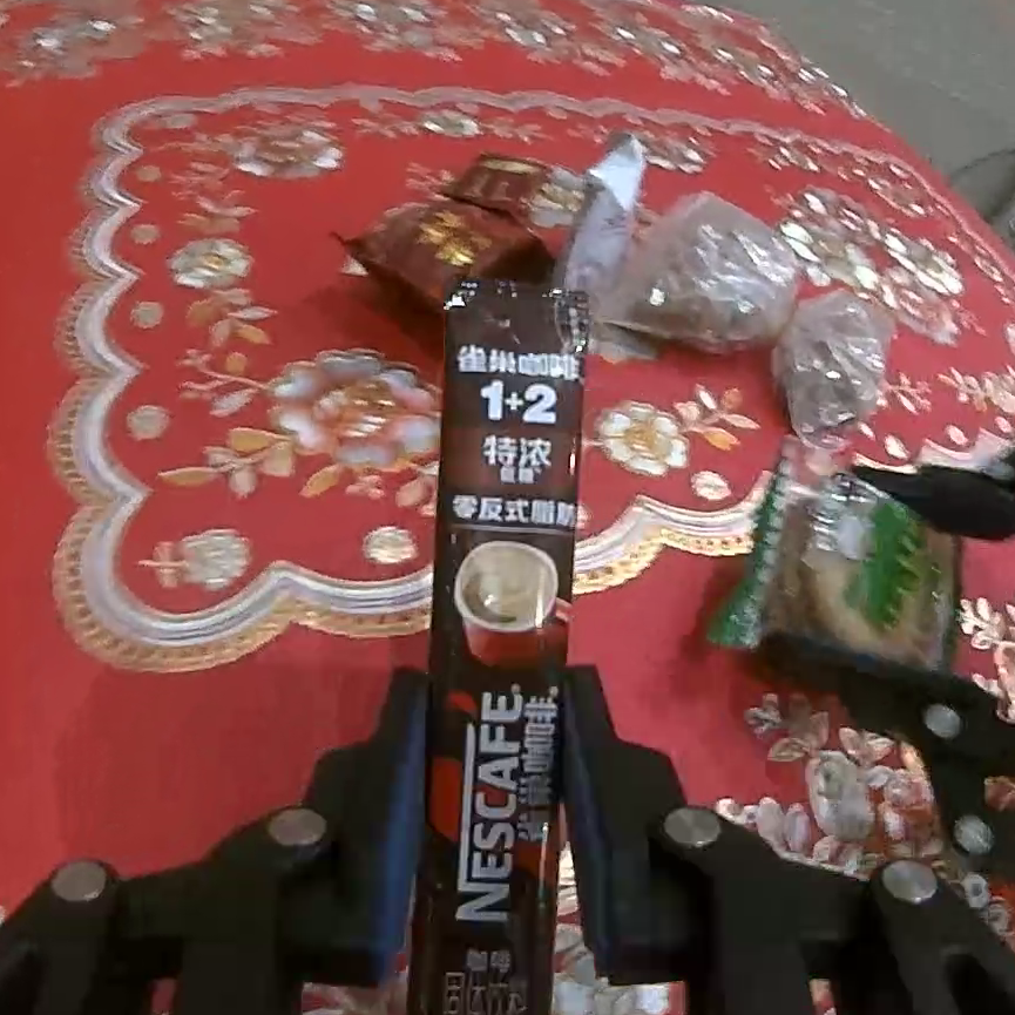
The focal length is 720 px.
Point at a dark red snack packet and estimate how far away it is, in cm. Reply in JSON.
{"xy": [484, 927], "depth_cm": 10.1}
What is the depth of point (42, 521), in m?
0.159
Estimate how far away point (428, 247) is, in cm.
20.7
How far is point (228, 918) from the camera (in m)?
0.062
